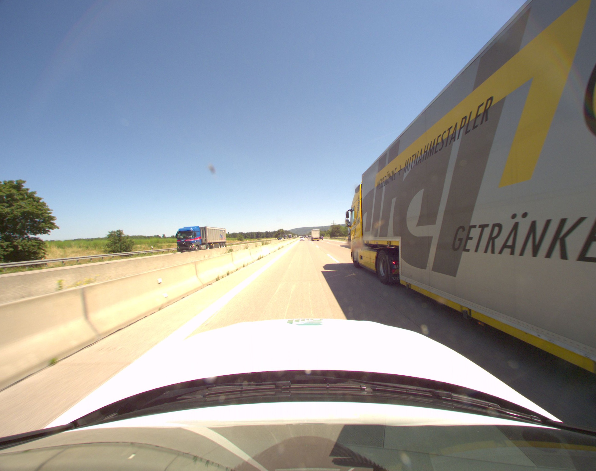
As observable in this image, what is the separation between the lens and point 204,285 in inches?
276

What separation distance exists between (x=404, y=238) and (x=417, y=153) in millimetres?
1944

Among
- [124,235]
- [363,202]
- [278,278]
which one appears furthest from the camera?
[124,235]

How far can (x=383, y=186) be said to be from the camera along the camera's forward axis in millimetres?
6812

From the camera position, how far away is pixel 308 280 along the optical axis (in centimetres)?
752

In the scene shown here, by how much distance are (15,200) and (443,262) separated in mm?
34851

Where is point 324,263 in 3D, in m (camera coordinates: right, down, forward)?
(1.21, 1.60, 12.24)

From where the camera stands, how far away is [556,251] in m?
2.18

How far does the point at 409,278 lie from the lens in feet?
17.5

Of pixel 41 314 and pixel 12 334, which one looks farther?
pixel 41 314

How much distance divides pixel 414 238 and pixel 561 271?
277 centimetres

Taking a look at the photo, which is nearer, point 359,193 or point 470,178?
point 470,178

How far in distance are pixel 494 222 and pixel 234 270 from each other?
9213 millimetres

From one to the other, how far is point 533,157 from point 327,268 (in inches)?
336

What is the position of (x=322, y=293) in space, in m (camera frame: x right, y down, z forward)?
(0.54, 1.59, 6.01)

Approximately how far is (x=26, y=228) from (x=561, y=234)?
35.7 m

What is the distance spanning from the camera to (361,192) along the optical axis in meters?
9.54

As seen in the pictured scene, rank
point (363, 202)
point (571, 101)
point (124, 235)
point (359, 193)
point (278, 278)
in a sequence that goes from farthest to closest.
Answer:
point (124, 235), point (359, 193), point (363, 202), point (278, 278), point (571, 101)

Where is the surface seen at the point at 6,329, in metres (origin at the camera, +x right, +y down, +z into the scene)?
(-3.36, 1.07, 2.54)

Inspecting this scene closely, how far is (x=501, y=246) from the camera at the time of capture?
2.81 metres

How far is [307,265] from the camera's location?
1151 centimetres

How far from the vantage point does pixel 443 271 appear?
13.1 ft

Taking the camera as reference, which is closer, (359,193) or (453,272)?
(453,272)
